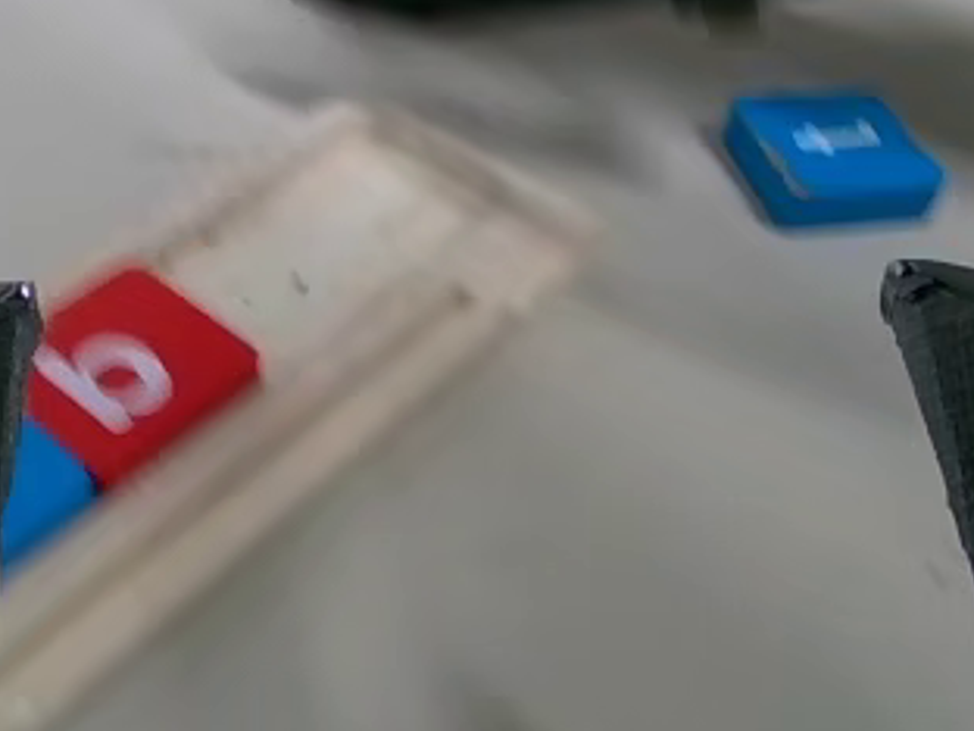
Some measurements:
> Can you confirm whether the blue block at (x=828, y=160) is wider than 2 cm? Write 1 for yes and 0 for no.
1
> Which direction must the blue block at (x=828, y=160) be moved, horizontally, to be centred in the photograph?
left
